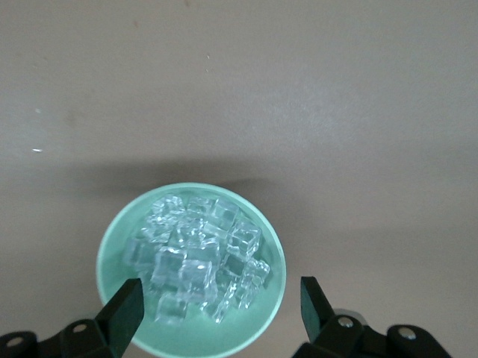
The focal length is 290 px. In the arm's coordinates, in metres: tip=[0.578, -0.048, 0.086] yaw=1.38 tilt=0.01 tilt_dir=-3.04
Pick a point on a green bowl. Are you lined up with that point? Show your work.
Green bowl: at (203, 338)
Where the gripper would land: (226, 245)
Error right in the image ~ -0.019 m
Error up in the image ~ -0.074 m
Image right, in the arm's axes = (cos(yaw), sin(yaw)) = (cos(1.38), sin(1.38)) = (0.190, 0.982)
Image up, in the arm's axes = (-sin(yaw), cos(yaw)) = (-0.982, 0.190)
Move = error right * image right + error up * image up = -0.019 * (0.190, 0.982) + (-0.074) * (-0.982, 0.190) = (0.069, -0.033) m
Goal = tip + move = (0.578, -0.048) + (0.069, -0.033) = (0.647, -0.081) m
Length of the move = sqrt(0.069**2 + (-0.033)**2) = 0.076 m
Lined up (within 0.02 m)? 0.076 >= 0.02, so no
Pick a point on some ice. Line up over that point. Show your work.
Ice: at (172, 309)
Where the gripper would land: (226, 245)
Error right in the image ~ -0.047 m
Error up in the image ~ -0.054 m
Image right, in the arm's axes = (cos(yaw), sin(yaw)) = (cos(1.38), sin(1.38)) = (0.190, 0.982)
Image up, in the arm's axes = (-sin(yaw), cos(yaw)) = (-0.982, 0.190)
Move = error right * image right + error up * image up = -0.047 * (0.190, 0.982) + (-0.054) * (-0.982, 0.190) = (0.044, -0.056) m
Goal = tip + move = (0.578, -0.048) + (0.044, -0.056) = (0.622, -0.104) m
Length of the move = sqrt(0.044**2 + (-0.056)**2) = 0.071 m
Lined up to begin with (within 0.02 m)? 0.071 >= 0.02, so no
